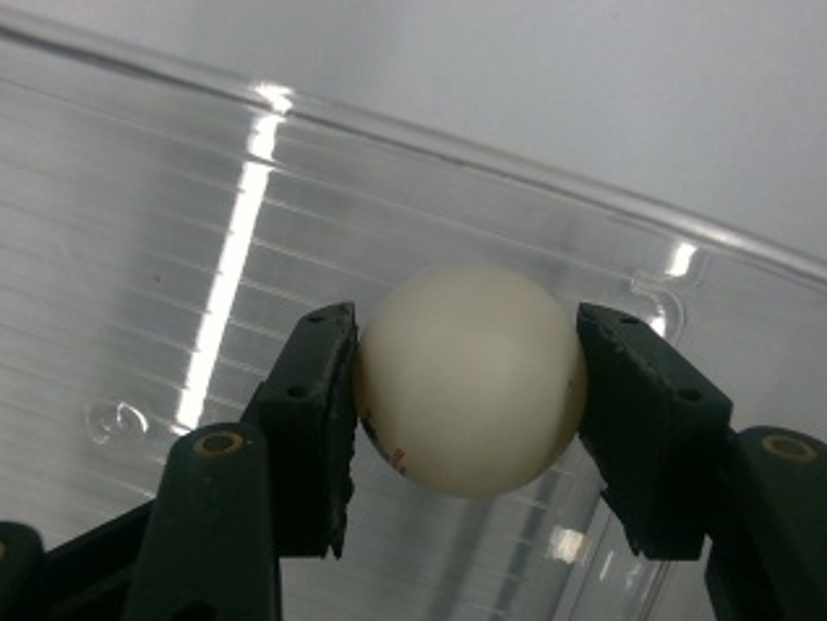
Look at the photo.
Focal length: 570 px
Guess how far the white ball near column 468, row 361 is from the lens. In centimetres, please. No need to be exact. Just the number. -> 8
